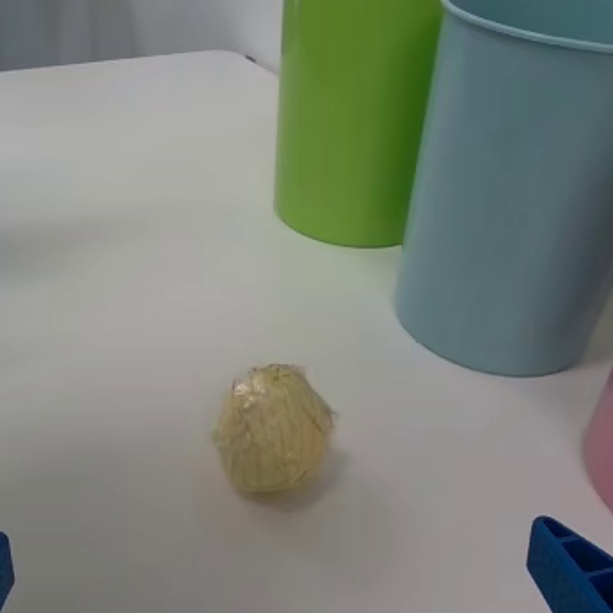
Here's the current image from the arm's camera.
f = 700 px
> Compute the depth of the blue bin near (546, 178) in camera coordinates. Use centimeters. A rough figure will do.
I'd estimate 38 cm.
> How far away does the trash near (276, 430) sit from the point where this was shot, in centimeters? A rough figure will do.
Estimated at 35 cm.
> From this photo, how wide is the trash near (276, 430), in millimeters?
Around 63 mm, I'd say.
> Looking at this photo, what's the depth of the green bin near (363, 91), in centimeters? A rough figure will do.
53 cm or so.
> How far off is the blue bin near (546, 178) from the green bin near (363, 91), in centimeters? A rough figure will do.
roughly 19 cm
